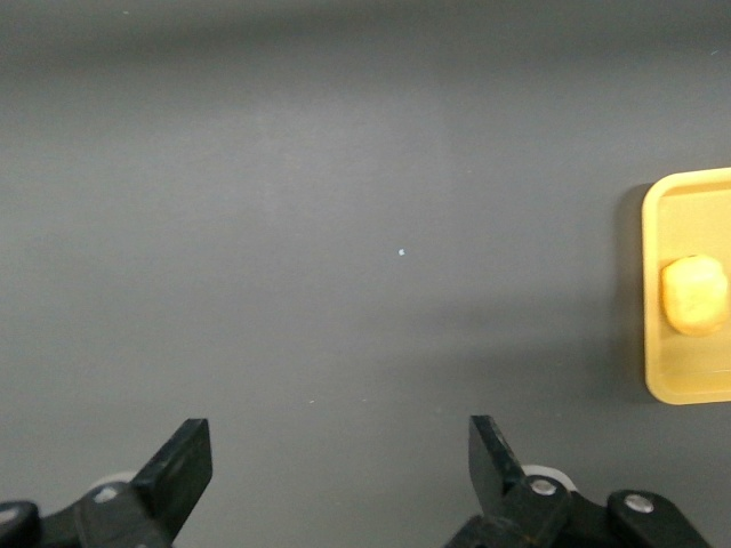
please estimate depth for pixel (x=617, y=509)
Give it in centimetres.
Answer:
Depth: 9.6 centimetres.
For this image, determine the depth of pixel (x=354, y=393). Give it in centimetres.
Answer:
55.7 centimetres, roughly.
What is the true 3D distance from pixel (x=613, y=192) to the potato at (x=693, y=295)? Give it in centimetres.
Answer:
approx 14.0 centimetres
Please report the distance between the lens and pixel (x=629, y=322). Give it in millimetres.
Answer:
Depth: 525 millimetres.
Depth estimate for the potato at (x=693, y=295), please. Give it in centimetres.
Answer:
It's 47.5 centimetres away.
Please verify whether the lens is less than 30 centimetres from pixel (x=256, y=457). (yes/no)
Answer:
No.
